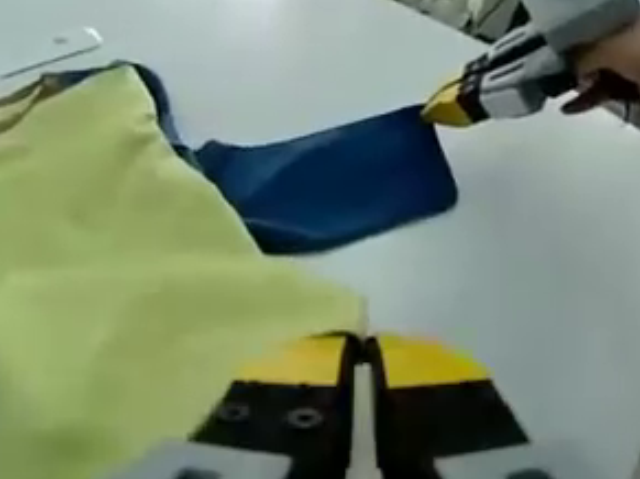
distance the white table at (557, 284) to the blue sleeve at (326, 185): 18 centimeters.
the blue sleeve at (326, 185) z distance from camera: 31 centimeters.
the spot at pixel (196, 447) camera depth: 7 centimeters.
real distance the yellow garment at (73, 284) to the spot at pixel (113, 363): 5 centimeters.
